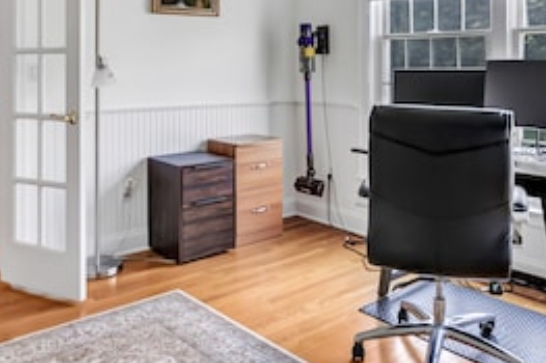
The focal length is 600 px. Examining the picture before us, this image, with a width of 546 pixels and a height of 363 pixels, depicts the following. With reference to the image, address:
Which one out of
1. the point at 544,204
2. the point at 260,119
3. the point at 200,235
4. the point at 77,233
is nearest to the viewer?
the point at 544,204

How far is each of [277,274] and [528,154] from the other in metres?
1.54

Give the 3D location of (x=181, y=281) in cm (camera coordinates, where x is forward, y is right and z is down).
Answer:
(352, -49, 53)

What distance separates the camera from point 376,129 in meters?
2.30

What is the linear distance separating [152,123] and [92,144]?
43 cm

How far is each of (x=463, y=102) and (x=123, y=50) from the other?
2119mm

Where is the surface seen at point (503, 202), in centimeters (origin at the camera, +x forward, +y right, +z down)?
(211, 82, 7)

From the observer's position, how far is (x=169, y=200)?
3.86 metres

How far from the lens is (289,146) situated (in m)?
4.75

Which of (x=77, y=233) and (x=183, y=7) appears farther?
(x=183, y=7)

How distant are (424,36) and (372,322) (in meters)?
1.88

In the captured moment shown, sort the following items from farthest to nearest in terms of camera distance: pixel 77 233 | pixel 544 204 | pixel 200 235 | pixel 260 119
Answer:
pixel 260 119 → pixel 200 235 → pixel 77 233 → pixel 544 204

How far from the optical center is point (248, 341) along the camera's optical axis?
8.95 feet

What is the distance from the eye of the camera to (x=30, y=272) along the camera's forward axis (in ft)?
11.1

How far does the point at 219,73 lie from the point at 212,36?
10.6 inches

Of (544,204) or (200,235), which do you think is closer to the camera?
(544,204)

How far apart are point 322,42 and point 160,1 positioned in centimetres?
120

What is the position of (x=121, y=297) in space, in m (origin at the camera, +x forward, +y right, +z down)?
(3.31, -0.77, 0.58)

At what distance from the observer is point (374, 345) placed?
8.85 feet

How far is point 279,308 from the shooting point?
10.2ft

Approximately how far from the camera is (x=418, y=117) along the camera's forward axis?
7.13ft

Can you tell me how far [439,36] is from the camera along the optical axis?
3692mm

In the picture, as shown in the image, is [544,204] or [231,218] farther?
[231,218]
